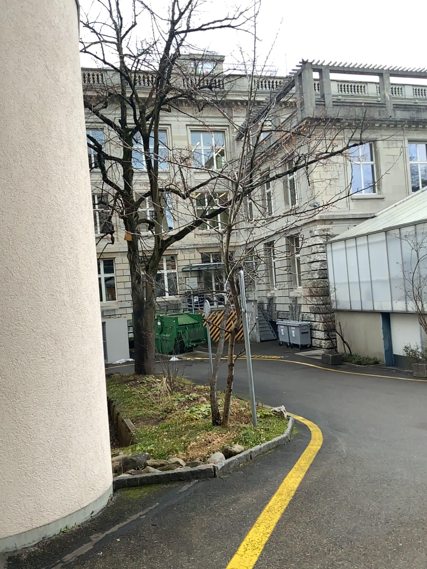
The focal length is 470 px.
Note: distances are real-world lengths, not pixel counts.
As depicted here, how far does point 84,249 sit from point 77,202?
15.6 inches

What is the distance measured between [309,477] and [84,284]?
2616 mm

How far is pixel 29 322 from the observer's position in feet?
10.8

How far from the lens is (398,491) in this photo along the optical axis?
12.7 ft

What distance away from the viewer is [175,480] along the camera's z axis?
4.47 metres

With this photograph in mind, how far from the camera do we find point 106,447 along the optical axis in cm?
396

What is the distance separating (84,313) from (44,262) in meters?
0.64

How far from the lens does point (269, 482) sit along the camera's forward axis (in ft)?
13.9

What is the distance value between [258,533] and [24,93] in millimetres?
3515

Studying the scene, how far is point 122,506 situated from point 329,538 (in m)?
1.65

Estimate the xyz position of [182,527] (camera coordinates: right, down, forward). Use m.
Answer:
(-0.22, 1.79, 3.42)

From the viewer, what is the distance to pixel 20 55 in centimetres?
343

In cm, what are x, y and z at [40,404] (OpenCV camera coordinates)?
(-121, 89, 333)

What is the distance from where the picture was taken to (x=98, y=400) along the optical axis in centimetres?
392

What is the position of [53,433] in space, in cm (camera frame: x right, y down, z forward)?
(-115, 112, 342)

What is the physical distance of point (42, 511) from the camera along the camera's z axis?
10.8ft

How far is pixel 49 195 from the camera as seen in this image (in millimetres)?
3555
